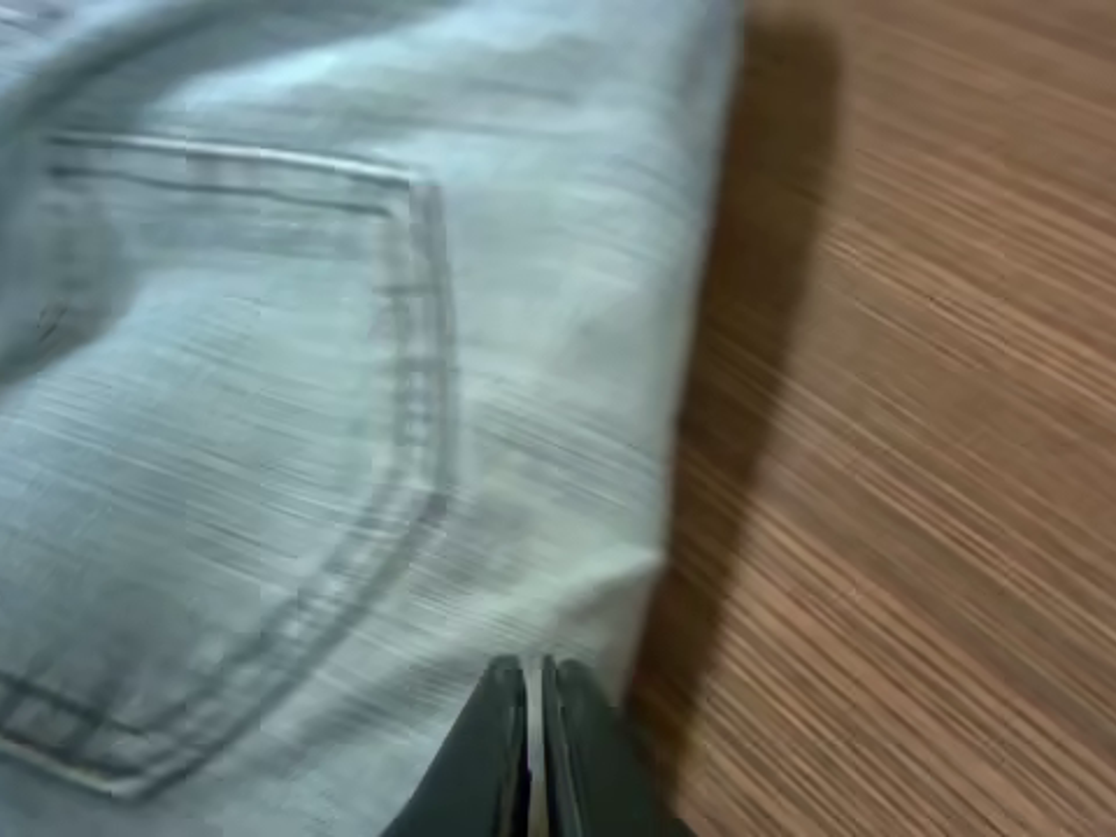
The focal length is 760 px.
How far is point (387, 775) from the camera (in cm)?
13.5
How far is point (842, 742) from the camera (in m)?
0.128
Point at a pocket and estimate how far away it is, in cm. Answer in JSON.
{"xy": [142, 547], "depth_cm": 16.1}
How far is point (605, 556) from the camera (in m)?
0.144
